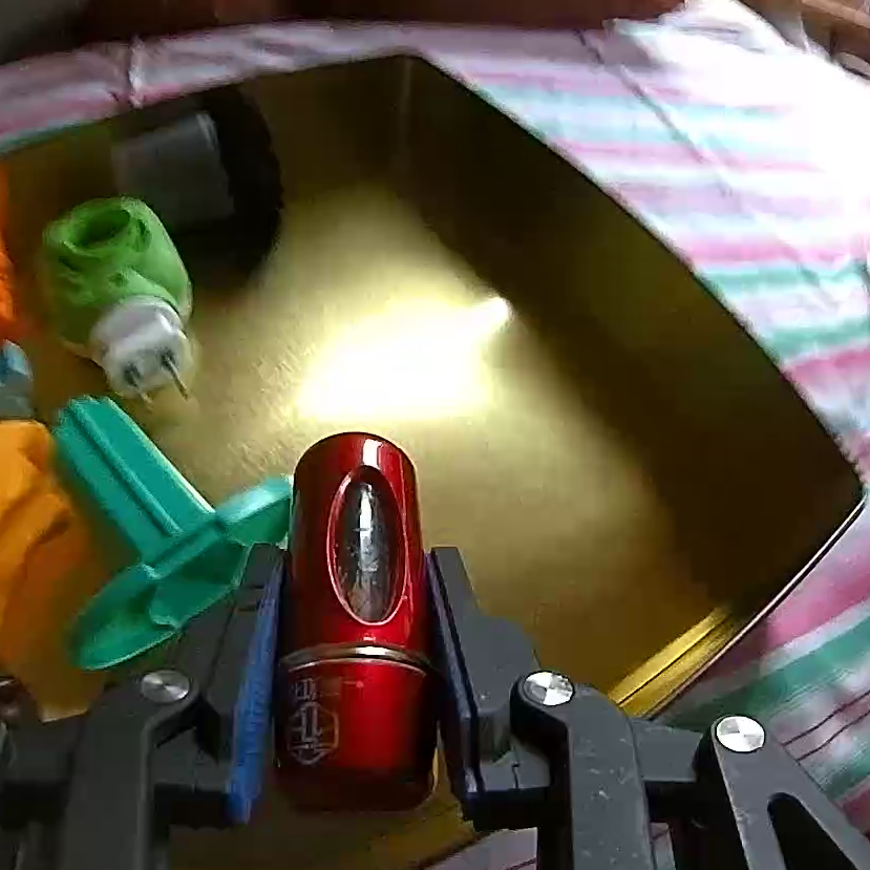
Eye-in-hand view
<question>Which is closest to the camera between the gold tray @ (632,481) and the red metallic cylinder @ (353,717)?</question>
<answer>red metallic cylinder</answer>
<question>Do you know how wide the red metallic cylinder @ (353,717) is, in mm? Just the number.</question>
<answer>24</answer>
